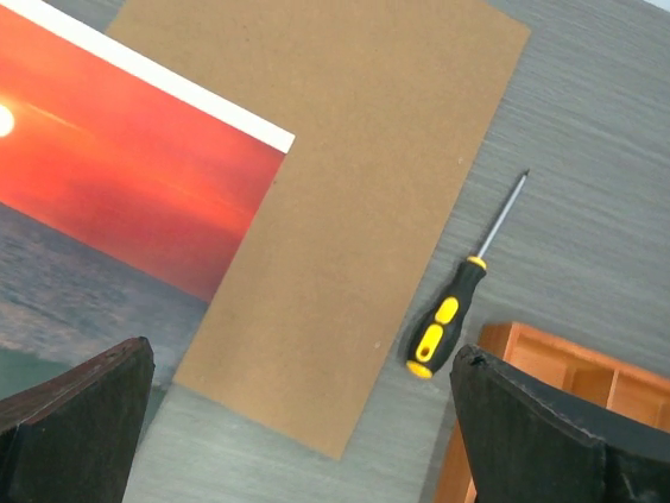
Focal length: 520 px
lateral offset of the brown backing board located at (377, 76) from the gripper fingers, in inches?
Right 2.3 in.
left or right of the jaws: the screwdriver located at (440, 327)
Right.
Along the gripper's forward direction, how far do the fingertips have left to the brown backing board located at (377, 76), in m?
About 0.325 m.
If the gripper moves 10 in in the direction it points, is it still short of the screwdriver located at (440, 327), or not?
No.
